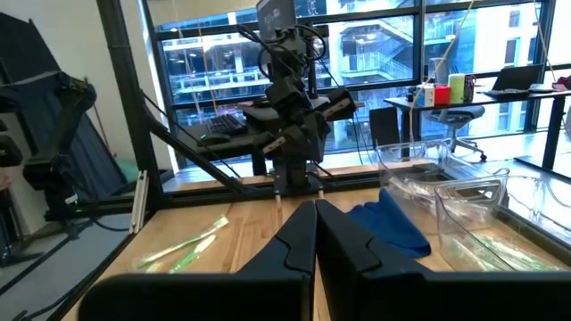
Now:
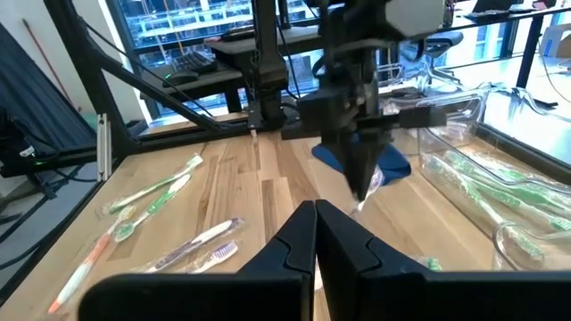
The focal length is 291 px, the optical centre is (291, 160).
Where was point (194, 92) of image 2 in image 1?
[224, 152]
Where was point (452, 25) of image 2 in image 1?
[473, 100]
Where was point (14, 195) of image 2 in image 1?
[40, 233]
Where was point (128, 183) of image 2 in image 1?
[156, 238]
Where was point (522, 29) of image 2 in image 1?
[544, 107]
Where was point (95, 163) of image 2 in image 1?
[127, 215]
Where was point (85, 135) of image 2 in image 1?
[117, 181]
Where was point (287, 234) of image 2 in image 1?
on the gripper
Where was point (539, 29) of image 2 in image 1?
[562, 108]
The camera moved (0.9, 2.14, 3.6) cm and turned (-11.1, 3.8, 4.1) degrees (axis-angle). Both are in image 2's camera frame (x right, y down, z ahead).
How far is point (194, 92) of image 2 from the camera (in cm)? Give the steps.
Same point in image 1: (224, 152)
Lens distortion: small
Corrected for the turn = (224, 152) rotated by (11.1, -3.8, -4.1) degrees = (199, 100)
Parallax in y = 100 − 92 = 8 px, too small to triangulate
Estimated depth ≈ 98.6 cm
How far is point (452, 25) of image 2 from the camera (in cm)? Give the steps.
Same point in image 1: (473, 100)
Lens distortion: small
Corrected for the turn = (473, 100) rotated by (11.1, -3.8, -4.1) degrees = (451, 29)
Parallax in y = 29 − 25 = 4 px, too small to triangulate
Estimated depth ≈ 212.9 cm
